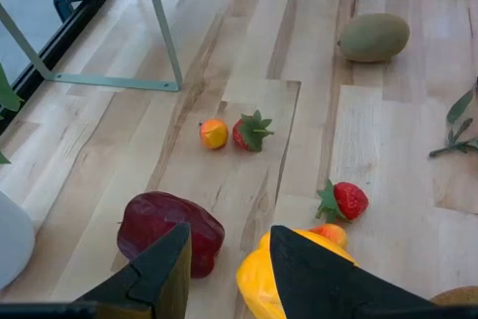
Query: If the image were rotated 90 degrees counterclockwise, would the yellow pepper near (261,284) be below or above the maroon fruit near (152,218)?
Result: above
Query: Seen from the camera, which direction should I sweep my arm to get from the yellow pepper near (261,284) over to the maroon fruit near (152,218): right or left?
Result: left
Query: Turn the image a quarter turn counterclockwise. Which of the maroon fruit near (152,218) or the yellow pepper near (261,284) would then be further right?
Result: the yellow pepper
